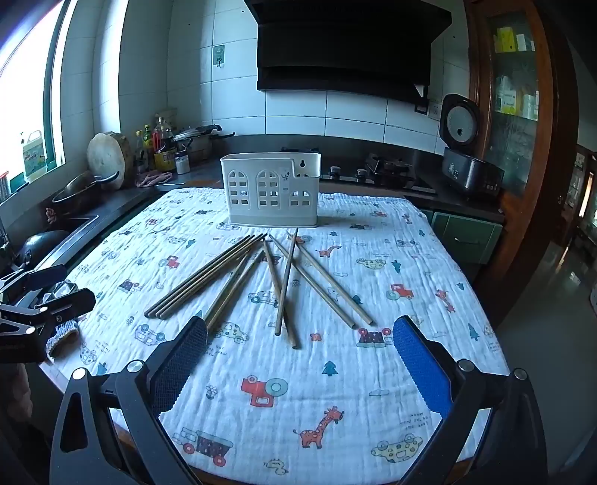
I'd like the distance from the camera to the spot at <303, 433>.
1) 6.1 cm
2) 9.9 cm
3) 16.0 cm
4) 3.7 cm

3

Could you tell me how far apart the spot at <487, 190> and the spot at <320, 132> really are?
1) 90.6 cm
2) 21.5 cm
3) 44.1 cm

1

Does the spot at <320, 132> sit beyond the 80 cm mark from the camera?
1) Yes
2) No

1

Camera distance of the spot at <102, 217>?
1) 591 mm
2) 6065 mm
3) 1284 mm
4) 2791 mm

1

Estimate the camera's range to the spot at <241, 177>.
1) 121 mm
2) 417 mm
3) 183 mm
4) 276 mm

2

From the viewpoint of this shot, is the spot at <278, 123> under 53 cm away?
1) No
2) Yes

1

